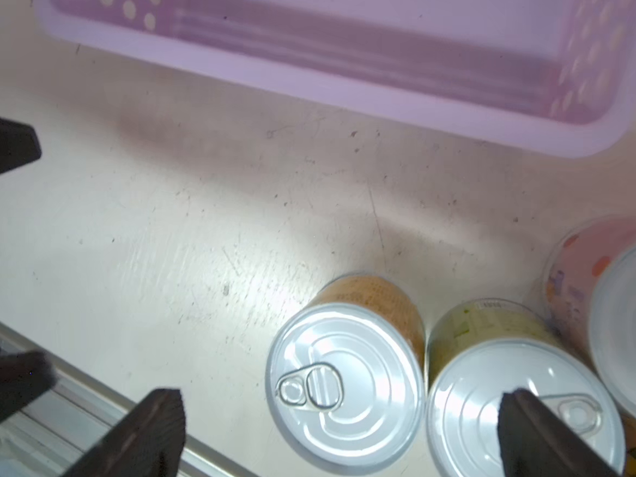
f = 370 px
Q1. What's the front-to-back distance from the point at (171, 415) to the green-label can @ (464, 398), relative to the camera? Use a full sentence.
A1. The extra depth of the green-label can @ (464, 398) over the point at (171, 415) is 6.4 centimetres.

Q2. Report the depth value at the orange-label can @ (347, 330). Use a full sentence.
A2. The orange-label can @ (347, 330) lies at roughly 17.3 centimetres from the camera.

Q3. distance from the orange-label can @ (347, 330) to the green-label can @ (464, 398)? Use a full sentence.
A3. Measured point to point, the orange-label can @ (347, 330) and the green-label can @ (464, 398) are 5.8 centimetres apart.

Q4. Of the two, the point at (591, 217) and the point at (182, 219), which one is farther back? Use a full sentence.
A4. Of the point at (591, 217) and the point at (182, 219), the one with the larger depth is the point at (182, 219).

